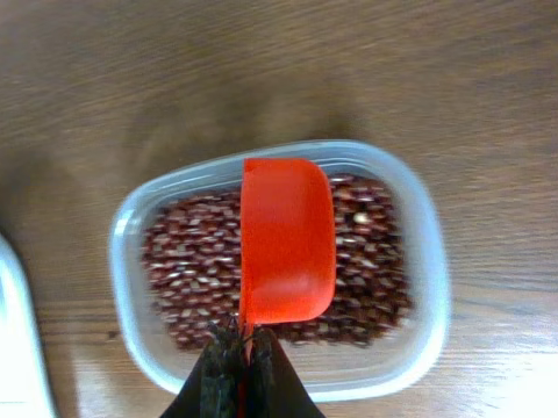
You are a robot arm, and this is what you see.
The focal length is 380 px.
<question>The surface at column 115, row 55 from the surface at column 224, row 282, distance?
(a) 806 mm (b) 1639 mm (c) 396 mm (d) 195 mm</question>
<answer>d</answer>
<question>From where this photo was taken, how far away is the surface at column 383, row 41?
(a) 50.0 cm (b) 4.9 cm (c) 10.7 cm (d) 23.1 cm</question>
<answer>d</answer>
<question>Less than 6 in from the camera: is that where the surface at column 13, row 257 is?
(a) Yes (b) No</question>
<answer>b</answer>
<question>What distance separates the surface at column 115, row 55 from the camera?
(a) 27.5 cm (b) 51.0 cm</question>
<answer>a</answer>
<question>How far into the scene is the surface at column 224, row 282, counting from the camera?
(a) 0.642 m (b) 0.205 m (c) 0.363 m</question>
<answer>b</answer>
